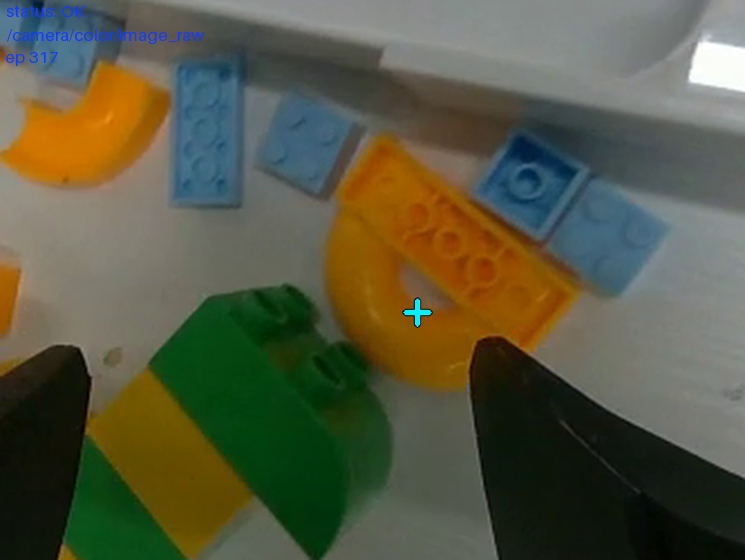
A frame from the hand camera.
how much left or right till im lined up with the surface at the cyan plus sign Close to 2.7 cm right.
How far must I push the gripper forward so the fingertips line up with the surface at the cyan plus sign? Something like 2.2 cm.
